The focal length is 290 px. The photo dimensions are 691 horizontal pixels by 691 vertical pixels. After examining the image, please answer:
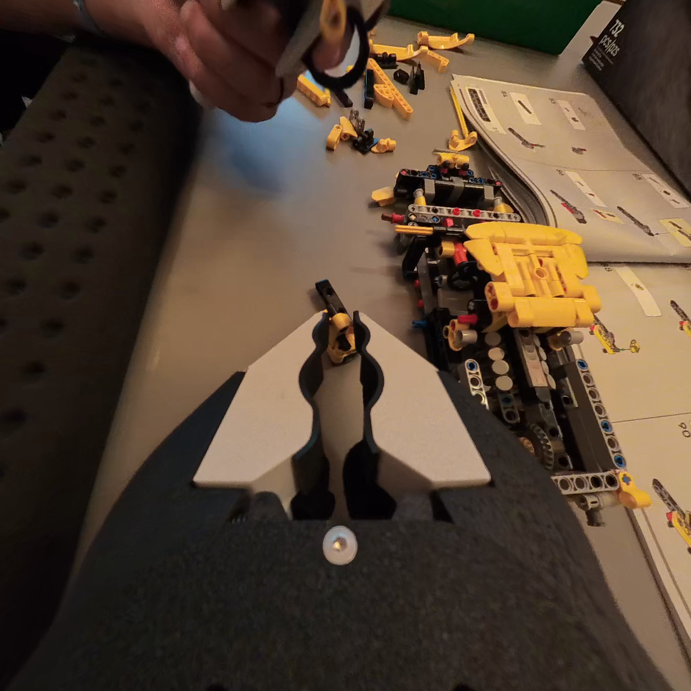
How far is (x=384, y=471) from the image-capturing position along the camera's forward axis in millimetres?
70

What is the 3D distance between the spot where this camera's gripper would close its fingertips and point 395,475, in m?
0.096

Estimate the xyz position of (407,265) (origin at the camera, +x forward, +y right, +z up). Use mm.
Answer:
(204, 43, 56)

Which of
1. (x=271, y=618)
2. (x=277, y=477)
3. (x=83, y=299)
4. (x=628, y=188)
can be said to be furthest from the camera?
(x=628, y=188)

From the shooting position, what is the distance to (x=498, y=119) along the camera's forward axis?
0.307 m

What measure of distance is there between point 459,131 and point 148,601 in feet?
1.270

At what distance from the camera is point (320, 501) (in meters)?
0.148

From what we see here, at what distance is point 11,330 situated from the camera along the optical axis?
0.136m

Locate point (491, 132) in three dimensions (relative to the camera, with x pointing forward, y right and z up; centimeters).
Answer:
(28.9, 14.5, 21.2)

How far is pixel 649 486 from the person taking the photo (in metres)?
0.178

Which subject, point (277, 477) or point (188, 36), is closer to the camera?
point (277, 477)

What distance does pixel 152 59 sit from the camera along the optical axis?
0.217m

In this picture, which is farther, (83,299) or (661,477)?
(661,477)

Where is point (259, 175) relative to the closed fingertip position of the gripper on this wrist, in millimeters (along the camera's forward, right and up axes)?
(75, -67, 118)

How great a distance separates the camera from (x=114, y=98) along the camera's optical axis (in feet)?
0.662

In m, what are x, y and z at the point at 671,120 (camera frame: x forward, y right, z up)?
(0.320, 0.360, 0.249)

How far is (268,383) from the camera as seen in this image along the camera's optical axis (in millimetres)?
91

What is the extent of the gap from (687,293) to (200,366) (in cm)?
38.2

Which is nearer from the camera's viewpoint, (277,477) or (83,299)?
(277,477)

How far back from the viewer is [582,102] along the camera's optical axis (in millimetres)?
355

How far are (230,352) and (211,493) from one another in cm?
11.9

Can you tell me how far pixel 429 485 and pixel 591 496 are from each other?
0.126 m

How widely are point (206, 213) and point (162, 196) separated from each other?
0.027 m

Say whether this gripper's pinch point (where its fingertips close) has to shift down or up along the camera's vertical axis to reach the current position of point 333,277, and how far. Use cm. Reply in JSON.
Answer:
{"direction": "up", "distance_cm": 3.3}

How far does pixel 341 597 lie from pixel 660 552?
23.0 cm

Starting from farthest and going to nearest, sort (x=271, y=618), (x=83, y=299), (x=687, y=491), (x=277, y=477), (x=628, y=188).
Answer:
(x=628, y=188), (x=687, y=491), (x=83, y=299), (x=277, y=477), (x=271, y=618)

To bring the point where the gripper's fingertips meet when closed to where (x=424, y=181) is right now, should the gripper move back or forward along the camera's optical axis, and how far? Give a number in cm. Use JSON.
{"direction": "forward", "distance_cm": 6.1}
